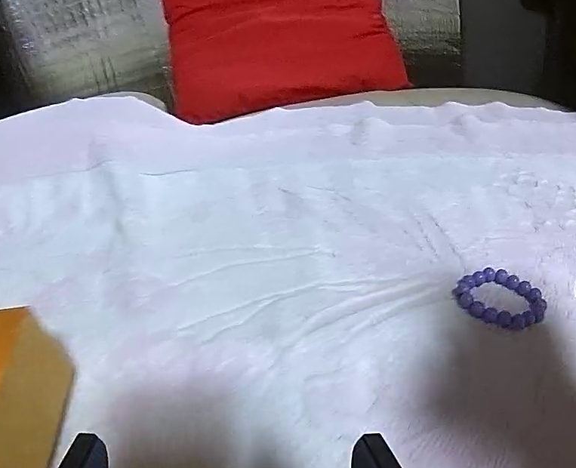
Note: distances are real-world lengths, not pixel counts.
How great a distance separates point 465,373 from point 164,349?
0.187 metres

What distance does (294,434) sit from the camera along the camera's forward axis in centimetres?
22.3

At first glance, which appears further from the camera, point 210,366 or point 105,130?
point 105,130

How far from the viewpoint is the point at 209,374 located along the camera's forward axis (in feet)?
0.862

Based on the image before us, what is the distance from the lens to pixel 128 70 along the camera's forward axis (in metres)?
0.960

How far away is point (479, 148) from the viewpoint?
18.06 inches

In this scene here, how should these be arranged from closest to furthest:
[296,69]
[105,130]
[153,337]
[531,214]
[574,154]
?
[153,337]
[531,214]
[574,154]
[105,130]
[296,69]

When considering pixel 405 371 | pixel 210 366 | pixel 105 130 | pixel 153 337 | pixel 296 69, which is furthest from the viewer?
pixel 296 69

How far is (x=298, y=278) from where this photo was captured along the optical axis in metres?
0.323

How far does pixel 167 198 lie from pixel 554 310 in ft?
1.189

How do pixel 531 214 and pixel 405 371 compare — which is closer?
pixel 405 371

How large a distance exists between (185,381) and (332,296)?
0.110 metres

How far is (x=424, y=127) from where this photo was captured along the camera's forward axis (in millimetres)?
517

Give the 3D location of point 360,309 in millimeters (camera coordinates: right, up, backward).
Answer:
(46, -47, -288)

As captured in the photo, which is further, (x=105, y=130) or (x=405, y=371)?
(x=105, y=130)

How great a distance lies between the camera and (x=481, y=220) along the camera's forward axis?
0.356m

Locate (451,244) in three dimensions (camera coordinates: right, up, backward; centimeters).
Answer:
(12.2, -0.5, -33.3)

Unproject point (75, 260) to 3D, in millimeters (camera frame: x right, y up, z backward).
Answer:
(-196, -20, -399)

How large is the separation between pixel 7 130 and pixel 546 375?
738 millimetres

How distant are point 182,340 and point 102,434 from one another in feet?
0.262

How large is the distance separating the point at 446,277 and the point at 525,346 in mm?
75

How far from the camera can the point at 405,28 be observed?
920mm

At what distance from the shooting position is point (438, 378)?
239mm
